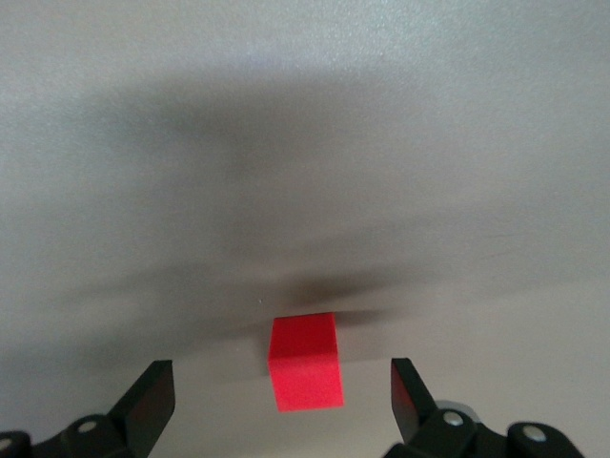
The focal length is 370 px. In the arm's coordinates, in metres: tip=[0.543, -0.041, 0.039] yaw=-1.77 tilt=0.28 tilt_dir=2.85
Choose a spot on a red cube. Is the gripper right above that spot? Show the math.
Red cube: at (303, 353)
Where the gripper would land: (289, 304)
Offset right in the image ≈ 0.009 m
Offset up in the image ≈ -0.008 m
Image right, in the arm's axes = (cos(yaw), sin(yaw)) = (cos(-1.77), sin(-1.77)) = (-0.198, -0.980)
Image up, in the arm's axes = (-sin(yaw), cos(yaw)) = (0.980, -0.198)
Move = offset right × image right + offset up × image up = 0.009 × (-0.198, -0.980) + (-0.008) × (0.980, -0.198) = (-0.010, -0.007) m
New position = tip + move = (0.543, -0.041) + (-0.010, -0.007) = (0.533, -0.048) m
Distance to move = √((-0.010)² + (-0.007)²) = 0.012 m
Lined up (within 0.02 m)? 0.012 < 0.02, so yes
